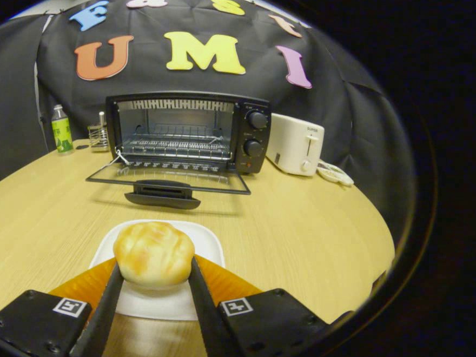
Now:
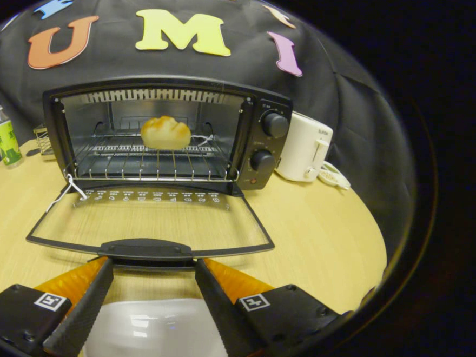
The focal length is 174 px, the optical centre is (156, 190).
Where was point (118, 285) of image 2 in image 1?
[140, 216]
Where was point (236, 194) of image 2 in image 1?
[233, 171]
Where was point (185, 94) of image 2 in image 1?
[199, 104]
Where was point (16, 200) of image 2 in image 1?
[69, 173]
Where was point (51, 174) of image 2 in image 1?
[96, 161]
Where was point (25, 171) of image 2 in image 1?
[74, 159]
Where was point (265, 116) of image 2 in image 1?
[249, 114]
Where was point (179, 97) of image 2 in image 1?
[195, 107]
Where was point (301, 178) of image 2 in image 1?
[298, 171]
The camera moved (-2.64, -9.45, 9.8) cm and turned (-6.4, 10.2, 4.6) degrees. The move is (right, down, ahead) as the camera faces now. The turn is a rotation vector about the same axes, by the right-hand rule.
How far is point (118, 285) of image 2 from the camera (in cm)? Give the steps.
Same point in image 1: (140, 216)
Lens distortion: too large to triangulate
Depth by eye ~ 15.3 cm
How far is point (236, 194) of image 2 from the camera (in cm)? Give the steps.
Same point in image 1: (233, 171)
Lens distortion: too large to triangulate
Depth by eye ~ 23.2 cm
